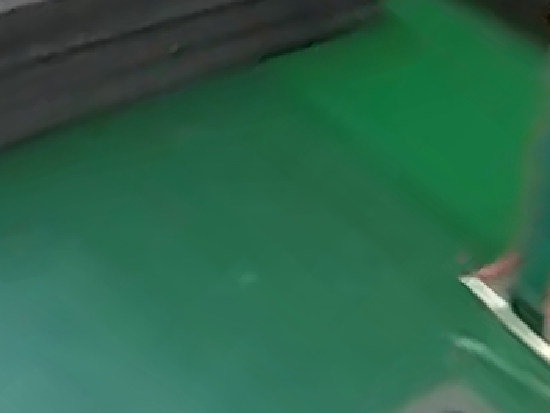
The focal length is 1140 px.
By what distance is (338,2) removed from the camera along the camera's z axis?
3.637ft

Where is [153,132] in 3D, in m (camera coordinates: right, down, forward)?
(-0.097, -0.059, 0.910)

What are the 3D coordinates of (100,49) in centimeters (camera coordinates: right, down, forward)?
(-14.7, -13.3, 95.7)

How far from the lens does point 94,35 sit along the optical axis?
94.8cm

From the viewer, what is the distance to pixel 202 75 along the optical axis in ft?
3.366

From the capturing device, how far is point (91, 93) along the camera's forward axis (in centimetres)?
97.6

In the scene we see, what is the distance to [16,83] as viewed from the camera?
3.077ft

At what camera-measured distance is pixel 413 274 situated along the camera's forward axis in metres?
0.844

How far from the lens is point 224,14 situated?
3.368ft

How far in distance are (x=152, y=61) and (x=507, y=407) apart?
0.463 meters

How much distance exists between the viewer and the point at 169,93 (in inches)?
39.45

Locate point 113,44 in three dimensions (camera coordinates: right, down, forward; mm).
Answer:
(-137, -137, 961)

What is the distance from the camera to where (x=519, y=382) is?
707mm
